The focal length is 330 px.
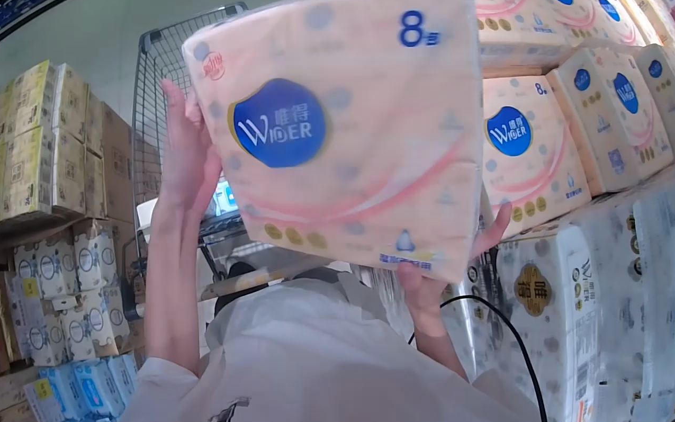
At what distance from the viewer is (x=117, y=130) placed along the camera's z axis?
988 millimetres

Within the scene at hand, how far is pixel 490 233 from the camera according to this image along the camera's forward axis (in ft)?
0.992

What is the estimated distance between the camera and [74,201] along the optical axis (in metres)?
0.642

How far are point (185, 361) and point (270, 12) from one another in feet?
1.280

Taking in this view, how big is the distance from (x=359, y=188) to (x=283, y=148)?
0.074 m

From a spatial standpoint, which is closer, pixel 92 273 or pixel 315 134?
pixel 315 134

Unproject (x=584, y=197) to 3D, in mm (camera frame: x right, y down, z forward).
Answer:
(443, -25, 457)

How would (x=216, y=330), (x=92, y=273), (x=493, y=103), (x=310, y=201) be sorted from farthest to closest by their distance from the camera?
(x=92, y=273) → (x=216, y=330) → (x=493, y=103) → (x=310, y=201)

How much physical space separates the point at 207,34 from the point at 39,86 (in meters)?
0.712

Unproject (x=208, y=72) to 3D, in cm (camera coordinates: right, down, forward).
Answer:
(-11.5, -12.7, 26.0)

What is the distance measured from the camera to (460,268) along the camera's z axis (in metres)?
0.263

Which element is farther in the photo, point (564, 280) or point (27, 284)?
point (27, 284)

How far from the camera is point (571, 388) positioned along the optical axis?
32.2 cm

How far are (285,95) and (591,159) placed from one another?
54.4cm

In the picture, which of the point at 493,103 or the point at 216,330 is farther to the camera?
the point at 216,330

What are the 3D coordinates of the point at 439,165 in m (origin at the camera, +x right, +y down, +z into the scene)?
(0.073, -0.032, 0.223)

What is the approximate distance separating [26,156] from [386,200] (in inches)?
31.96

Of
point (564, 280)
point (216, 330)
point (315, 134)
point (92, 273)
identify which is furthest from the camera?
point (92, 273)

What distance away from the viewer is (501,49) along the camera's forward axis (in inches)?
16.50

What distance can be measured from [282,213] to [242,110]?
0.111m

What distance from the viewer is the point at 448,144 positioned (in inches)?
8.31

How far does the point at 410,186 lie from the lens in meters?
0.246

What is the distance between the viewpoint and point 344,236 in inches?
12.14
